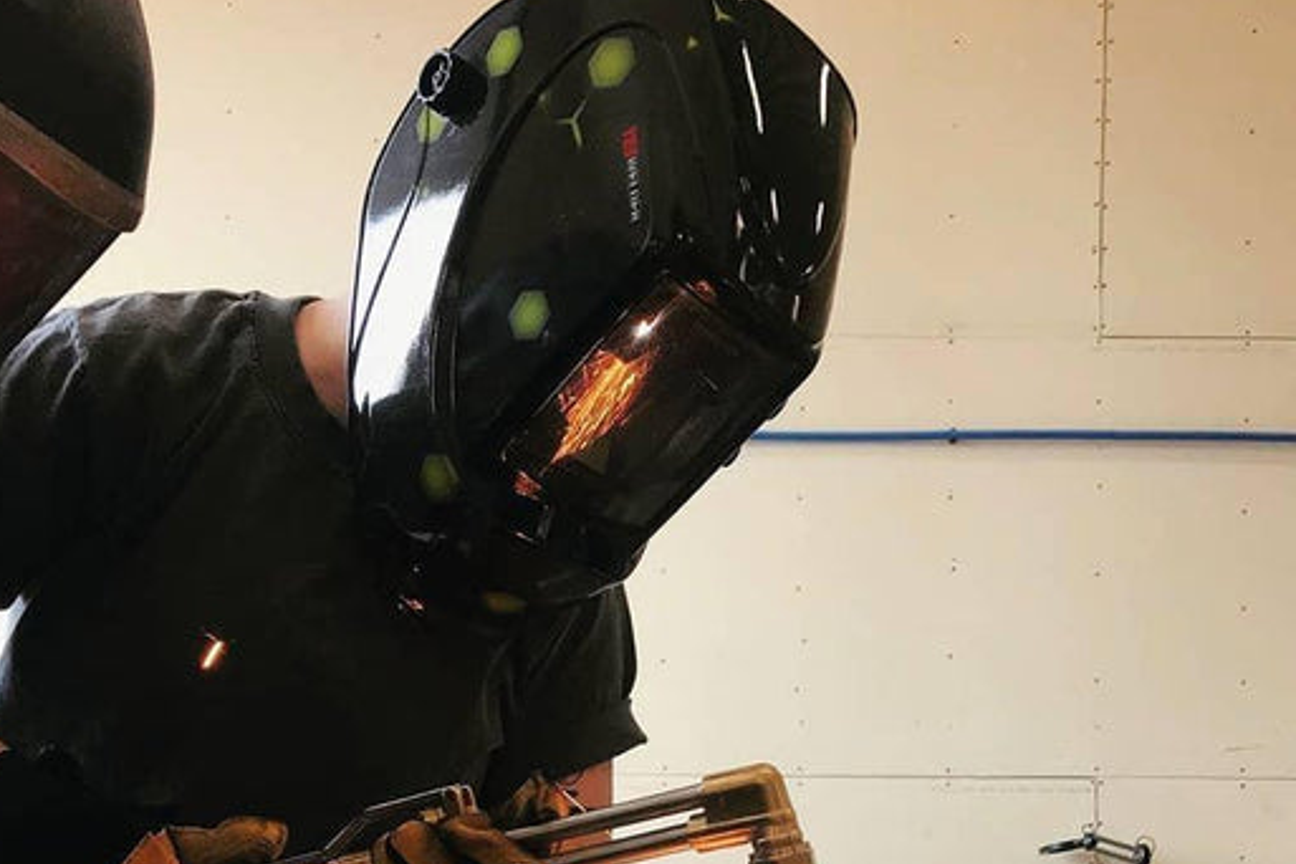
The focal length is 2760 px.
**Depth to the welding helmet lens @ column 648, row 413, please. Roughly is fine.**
139 centimeters

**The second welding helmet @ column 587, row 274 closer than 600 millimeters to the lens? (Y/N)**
N

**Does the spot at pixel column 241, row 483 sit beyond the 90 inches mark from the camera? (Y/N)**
N

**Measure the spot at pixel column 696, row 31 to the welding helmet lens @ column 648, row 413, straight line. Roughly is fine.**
19 centimeters

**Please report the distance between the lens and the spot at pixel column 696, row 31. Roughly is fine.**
136 centimeters

